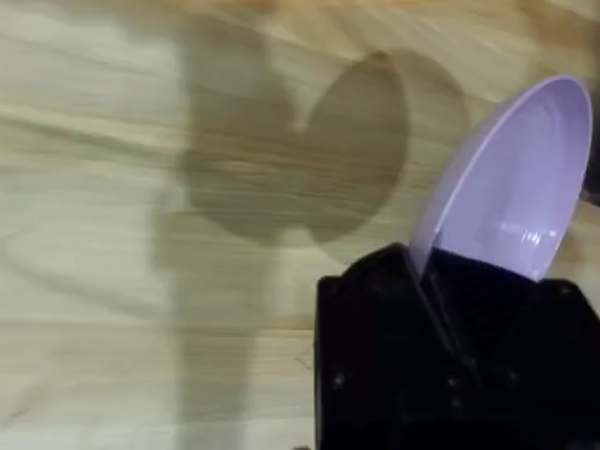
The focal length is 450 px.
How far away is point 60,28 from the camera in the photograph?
0.295 m

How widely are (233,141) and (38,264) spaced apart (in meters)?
0.163

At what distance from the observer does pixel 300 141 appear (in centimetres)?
36.1

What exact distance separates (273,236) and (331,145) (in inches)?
3.48

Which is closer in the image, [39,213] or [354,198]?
[39,213]

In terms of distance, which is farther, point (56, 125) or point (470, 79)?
point (470, 79)

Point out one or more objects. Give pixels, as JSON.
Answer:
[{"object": "plate", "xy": [505, 175]}]

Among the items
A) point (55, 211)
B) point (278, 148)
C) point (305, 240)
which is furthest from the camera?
point (305, 240)

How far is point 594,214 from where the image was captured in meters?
0.483

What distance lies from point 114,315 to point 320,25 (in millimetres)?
269

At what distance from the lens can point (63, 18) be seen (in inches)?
11.56

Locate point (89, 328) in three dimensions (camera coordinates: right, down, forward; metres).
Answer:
(-0.159, 0.078, 0.345)

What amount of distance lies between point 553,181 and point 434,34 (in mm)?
190

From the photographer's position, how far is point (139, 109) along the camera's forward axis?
319 mm

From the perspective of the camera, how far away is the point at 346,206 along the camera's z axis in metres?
0.388

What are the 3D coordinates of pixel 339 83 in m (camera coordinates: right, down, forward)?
(0.031, -0.111, 0.357)

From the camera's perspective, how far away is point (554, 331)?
0.139 metres

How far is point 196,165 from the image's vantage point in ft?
1.117
